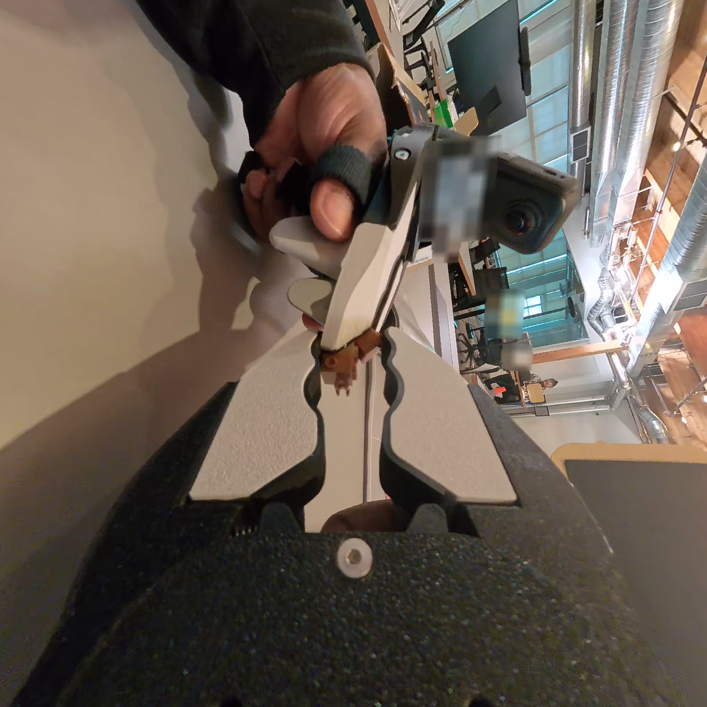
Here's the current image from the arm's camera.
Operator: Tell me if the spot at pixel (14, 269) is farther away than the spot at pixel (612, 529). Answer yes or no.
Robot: No
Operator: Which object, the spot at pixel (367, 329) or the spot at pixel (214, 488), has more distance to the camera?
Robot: The spot at pixel (367, 329)
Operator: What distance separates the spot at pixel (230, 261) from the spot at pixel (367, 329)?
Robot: Approximately 111 millimeters
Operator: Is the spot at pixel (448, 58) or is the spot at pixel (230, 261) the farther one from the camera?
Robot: The spot at pixel (448, 58)
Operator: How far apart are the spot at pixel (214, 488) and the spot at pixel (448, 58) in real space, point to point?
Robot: Approximately 6618 millimeters
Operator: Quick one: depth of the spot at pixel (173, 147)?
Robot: Approximately 168 millimeters
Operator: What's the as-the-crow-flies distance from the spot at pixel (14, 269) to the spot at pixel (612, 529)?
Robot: Approximately 673 millimeters
